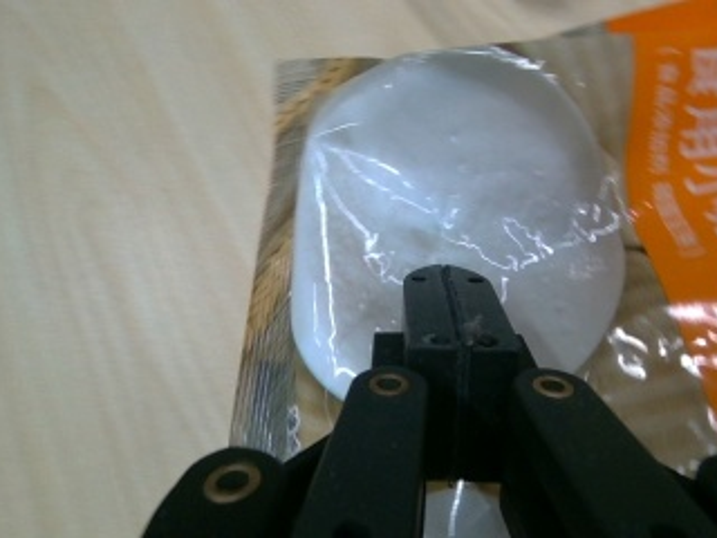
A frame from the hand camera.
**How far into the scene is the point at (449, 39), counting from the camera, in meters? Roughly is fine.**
0.16m

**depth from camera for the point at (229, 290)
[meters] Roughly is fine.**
0.15m

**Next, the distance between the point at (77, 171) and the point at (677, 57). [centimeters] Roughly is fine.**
19cm

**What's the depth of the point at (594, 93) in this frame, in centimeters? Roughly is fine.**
14cm

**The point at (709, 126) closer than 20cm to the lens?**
Yep

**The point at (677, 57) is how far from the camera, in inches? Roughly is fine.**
5in

